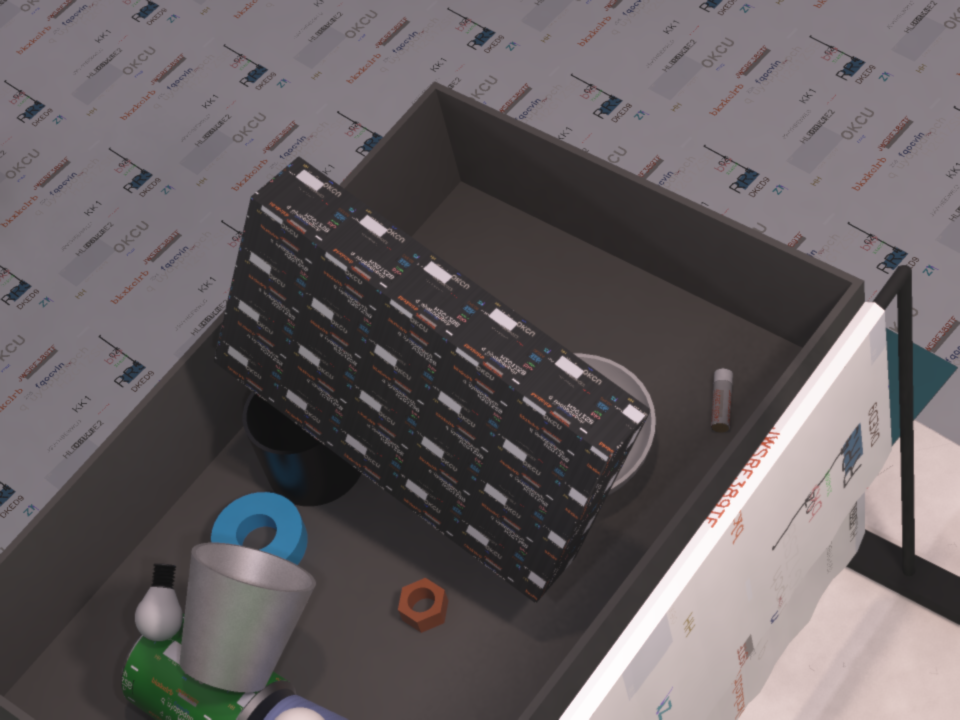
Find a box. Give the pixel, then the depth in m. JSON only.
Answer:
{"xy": [422, 379], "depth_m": 1.446}

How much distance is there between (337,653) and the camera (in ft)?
5.25

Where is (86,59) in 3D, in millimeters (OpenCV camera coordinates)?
(-578, -441, 3198)

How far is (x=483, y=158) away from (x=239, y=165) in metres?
1.29

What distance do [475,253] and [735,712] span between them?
1.752 feet

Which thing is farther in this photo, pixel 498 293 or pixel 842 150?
pixel 842 150

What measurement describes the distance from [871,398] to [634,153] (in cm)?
165.8

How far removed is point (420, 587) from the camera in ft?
5.25

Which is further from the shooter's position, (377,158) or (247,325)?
(377,158)

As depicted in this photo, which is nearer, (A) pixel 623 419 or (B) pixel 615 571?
(A) pixel 623 419

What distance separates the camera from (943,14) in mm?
2968

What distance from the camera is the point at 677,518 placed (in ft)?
4.86

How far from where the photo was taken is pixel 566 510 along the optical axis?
4.722 ft

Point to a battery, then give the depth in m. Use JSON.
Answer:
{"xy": [721, 400], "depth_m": 1.655}

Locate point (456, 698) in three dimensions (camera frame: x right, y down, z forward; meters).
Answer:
(-0.017, 0.243, 1.564)

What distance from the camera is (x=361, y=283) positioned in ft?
4.67

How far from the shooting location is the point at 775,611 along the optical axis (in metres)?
1.30

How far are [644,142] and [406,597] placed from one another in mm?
1434

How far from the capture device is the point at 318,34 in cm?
314.7
